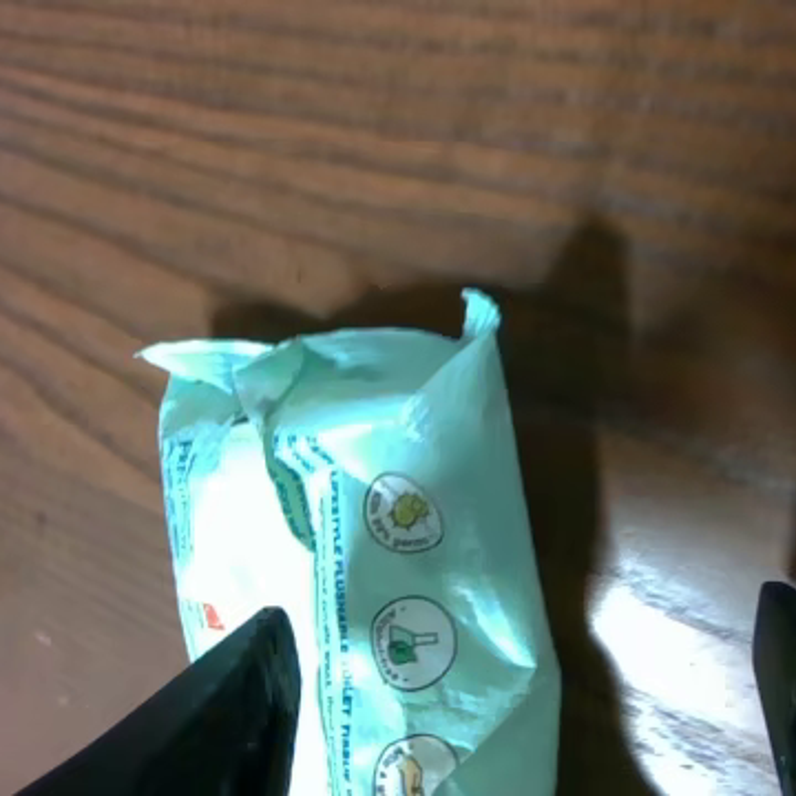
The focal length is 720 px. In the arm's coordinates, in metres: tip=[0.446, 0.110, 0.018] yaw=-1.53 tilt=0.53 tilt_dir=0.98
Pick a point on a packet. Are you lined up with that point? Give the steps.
Packet: at (348, 511)
Spot straight below the gripper: (521, 641)
Error right in the image ≈ -0.020 m
Error up in the image ≈ 0.019 m
Image right, in the arm's axes = (cos(yaw), sin(yaw)) = (cos(-1.53), sin(-1.53)) = (0.041, -0.999)
Image up, in the arm's axes = (-sin(yaw), cos(yaw)) = (0.999, 0.041)
Move = error right · image right + error up · image up = -0.020 · (0.041, -0.999) + 0.019 · (0.999, 0.041) = (0.018, 0.021) m
Goal = tip + move = (0.446, 0.110) + (0.018, 0.021) = (0.464, 0.131) m
Distance to move = √(0.018² + 0.021²) = 0.028 m
Lined up (within 0.02 m)? 0.028 ≥ 0.02, so no
